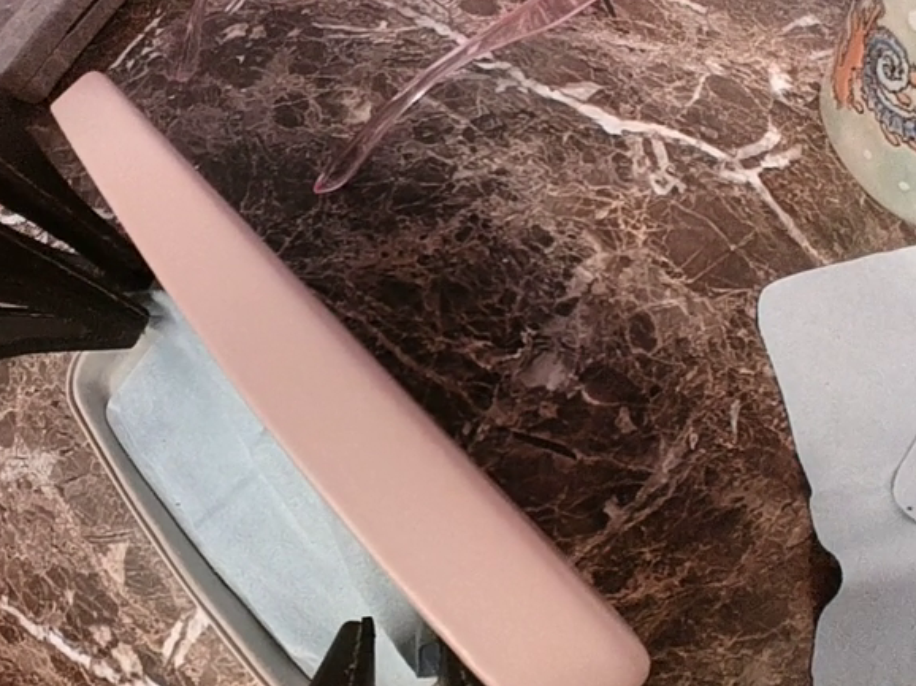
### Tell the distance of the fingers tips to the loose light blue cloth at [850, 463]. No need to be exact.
5 in

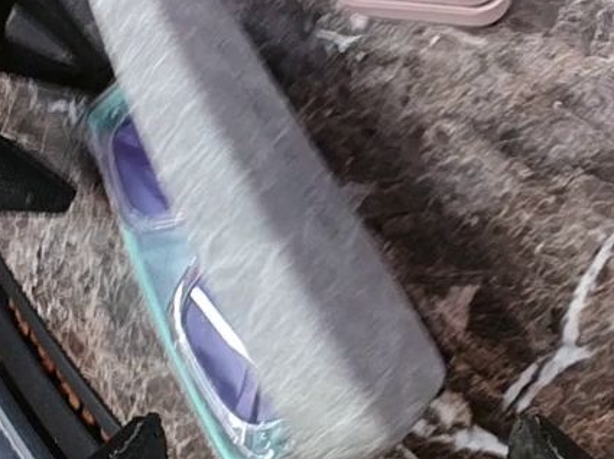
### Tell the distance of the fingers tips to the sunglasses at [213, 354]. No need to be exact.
2 in

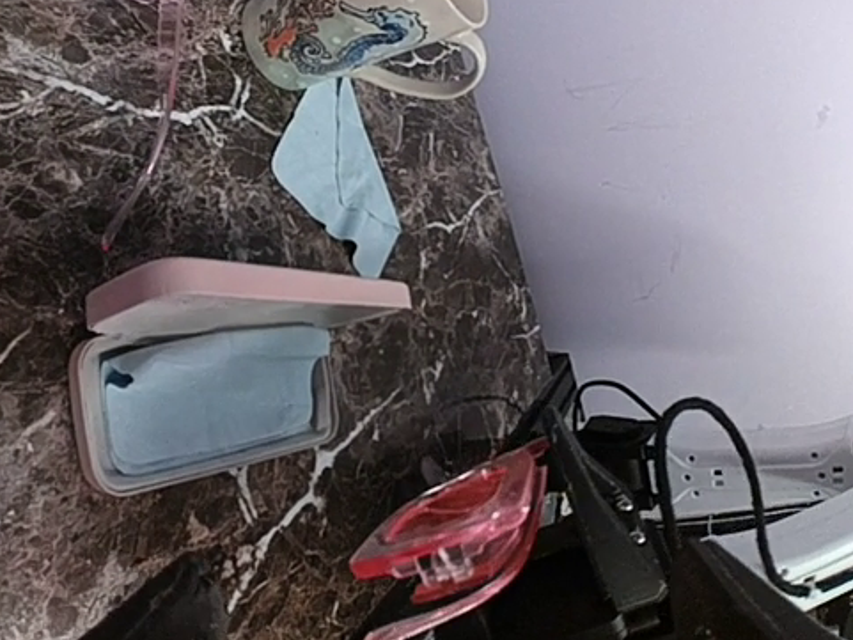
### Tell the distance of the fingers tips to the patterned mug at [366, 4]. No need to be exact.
12 in

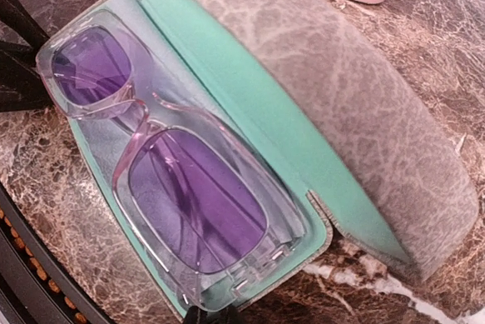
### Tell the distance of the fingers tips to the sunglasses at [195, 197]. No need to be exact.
2 in

